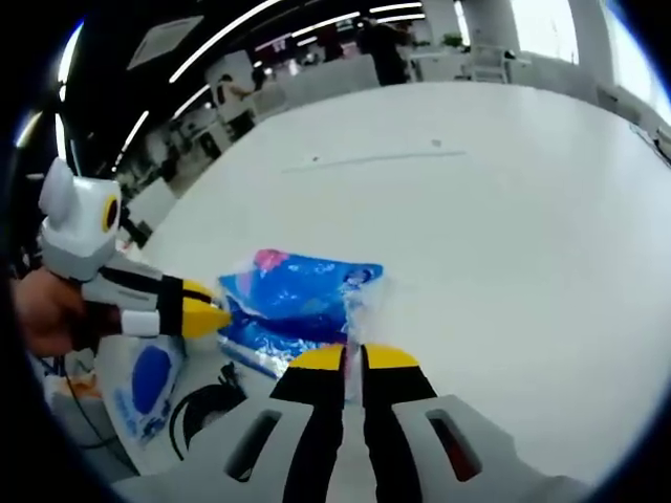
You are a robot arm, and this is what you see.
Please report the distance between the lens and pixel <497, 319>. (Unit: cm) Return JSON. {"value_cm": 11.9}
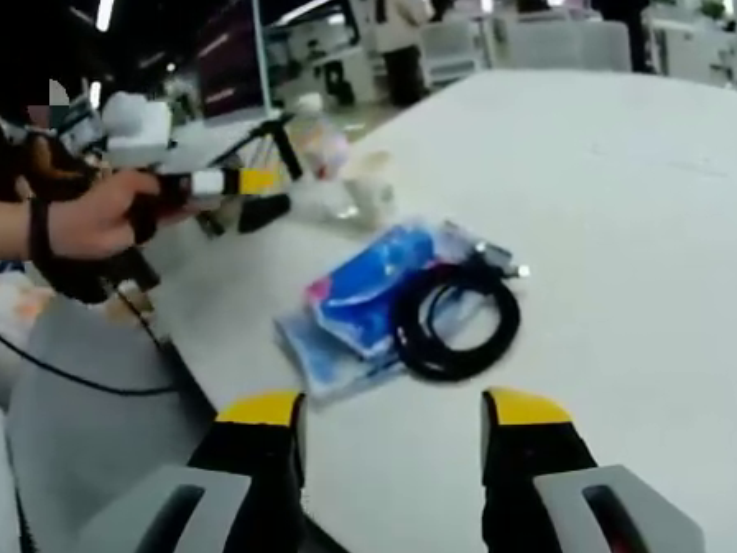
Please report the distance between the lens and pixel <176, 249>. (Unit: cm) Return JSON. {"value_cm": 161.6}
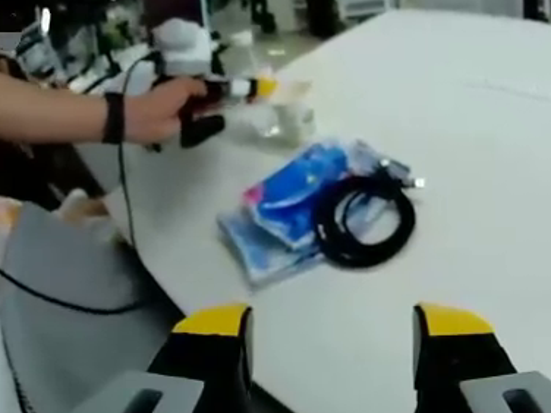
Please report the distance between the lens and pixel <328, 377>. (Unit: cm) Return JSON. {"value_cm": 22.3}
